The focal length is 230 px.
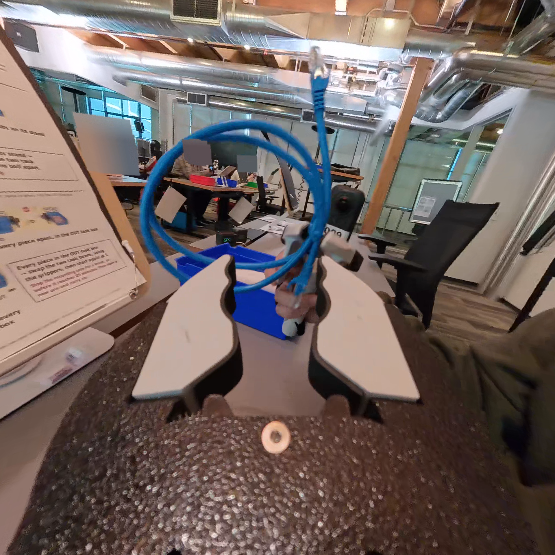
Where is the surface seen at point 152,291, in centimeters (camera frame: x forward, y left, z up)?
(56.7, 30.5, -3.3)

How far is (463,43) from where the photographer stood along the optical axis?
2603mm

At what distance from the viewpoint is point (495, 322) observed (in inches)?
101.47

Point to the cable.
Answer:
(150,210)

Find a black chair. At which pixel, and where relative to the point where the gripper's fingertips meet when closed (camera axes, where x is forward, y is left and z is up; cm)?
(450, 240), offset (97.6, -83.3, 16.8)

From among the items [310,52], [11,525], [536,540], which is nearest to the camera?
[310,52]

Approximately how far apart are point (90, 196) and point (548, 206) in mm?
4398

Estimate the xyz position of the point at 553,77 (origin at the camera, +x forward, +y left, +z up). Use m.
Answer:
(2.442, -2.890, 2.093)

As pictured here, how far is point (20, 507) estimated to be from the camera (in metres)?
0.204

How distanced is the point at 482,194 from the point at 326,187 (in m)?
4.383

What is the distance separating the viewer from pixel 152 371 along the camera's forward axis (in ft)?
0.217

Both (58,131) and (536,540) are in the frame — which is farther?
(58,131)

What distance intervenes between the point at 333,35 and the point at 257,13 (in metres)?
0.959

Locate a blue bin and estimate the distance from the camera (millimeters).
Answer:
(255, 303), 465 millimeters

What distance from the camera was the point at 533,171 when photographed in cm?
303.6

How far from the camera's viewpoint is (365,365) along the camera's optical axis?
2.68 inches

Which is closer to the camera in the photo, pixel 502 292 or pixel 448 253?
pixel 448 253

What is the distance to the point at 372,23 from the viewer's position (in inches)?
106.20

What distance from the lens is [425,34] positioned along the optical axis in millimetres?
2657

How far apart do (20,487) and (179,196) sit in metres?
3.561

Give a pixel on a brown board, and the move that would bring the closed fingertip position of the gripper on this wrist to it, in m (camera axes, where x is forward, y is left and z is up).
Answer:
[45, 240], offset (0.129, 0.271, 0.033)
